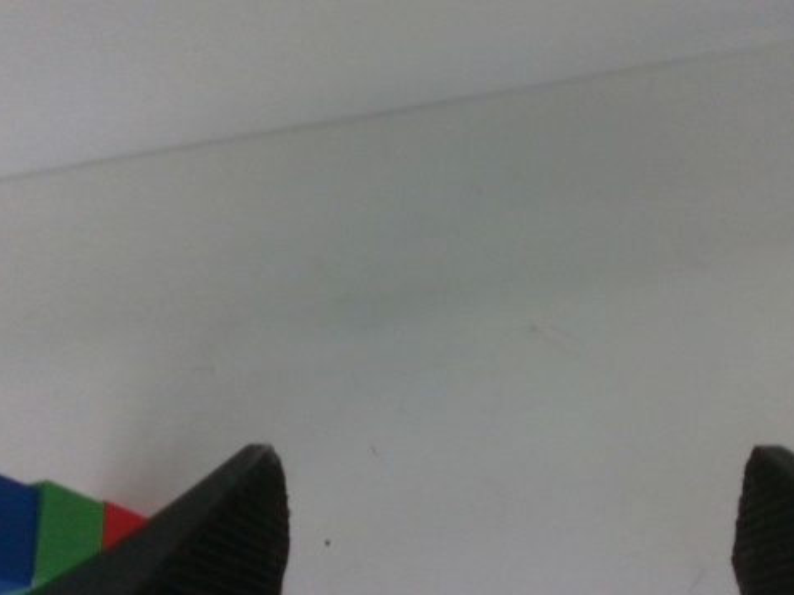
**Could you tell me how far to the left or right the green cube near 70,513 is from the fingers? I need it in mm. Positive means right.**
-220

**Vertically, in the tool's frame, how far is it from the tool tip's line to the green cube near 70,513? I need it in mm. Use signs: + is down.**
173

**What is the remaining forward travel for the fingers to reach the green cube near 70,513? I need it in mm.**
233

